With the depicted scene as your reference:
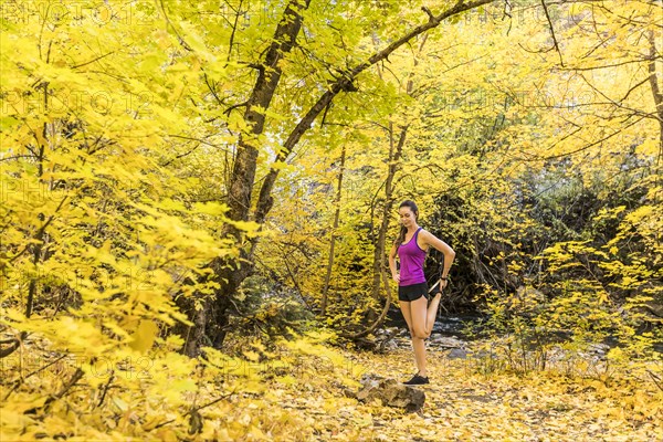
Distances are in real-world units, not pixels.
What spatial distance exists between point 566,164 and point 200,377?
1527 centimetres

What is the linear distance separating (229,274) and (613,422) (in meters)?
3.97

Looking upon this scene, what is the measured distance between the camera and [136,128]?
2.12 meters

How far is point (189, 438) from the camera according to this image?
2.13 metres

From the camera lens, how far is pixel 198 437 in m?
2.18

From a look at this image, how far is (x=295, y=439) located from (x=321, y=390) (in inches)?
70.4

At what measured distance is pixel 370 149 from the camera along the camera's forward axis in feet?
35.9

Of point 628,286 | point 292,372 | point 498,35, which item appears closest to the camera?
point 292,372

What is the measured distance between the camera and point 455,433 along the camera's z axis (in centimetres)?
364

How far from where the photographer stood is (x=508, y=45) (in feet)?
29.3

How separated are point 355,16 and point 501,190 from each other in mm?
6535

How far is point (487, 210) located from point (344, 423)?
8.67m

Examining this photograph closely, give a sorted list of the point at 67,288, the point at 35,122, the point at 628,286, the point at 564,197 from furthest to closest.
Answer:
the point at 564,197 → the point at 628,286 → the point at 67,288 → the point at 35,122

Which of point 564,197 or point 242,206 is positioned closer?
point 242,206

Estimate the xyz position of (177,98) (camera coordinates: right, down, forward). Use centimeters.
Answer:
(-88, -69, 256)

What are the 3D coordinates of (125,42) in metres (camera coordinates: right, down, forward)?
(-1.31, -1.13, 2.86)

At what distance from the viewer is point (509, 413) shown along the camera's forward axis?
4465 millimetres

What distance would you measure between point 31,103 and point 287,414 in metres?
2.47

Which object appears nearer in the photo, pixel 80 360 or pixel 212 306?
pixel 80 360

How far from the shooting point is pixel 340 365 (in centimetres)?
234

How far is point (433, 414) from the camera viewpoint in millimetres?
4234

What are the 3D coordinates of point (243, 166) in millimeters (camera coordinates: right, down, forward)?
(-909, -566, 4656)

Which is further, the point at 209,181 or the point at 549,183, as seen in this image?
the point at 549,183
